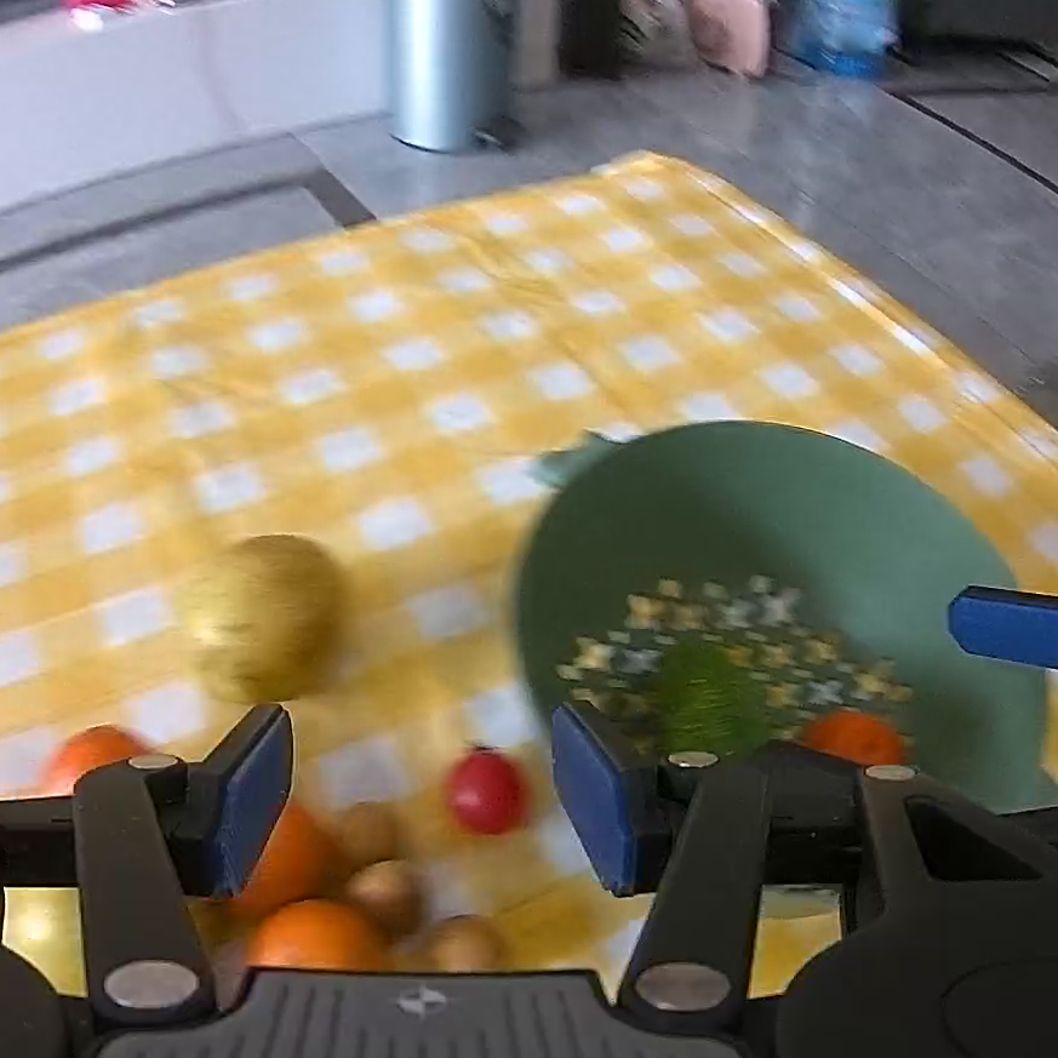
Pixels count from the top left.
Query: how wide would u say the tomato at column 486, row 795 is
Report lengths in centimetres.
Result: I'd say 2.8 centimetres.
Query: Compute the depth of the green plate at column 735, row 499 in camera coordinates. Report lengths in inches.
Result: Looks like 13.9 inches.
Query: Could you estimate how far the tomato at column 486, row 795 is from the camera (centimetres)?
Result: Roughly 29.7 centimetres from the viewpoint.
